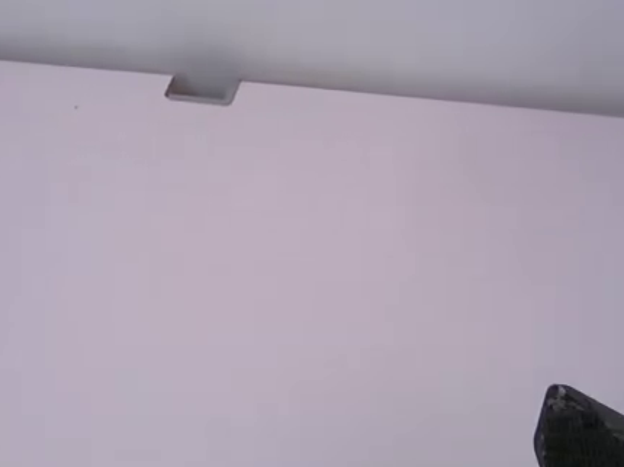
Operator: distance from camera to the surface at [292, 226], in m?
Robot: Close to 0.419 meters.
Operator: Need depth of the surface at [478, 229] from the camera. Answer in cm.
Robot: Depth: 41.2 centimeters.
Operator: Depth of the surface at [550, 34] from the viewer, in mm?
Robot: It's 442 millimeters away.
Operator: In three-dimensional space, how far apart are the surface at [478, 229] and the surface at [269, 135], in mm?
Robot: Estimated: 180 millimeters.
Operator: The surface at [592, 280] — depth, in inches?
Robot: The camera is 15.3 inches from the surface at [592, 280].
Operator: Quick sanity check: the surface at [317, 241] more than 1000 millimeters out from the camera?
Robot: No
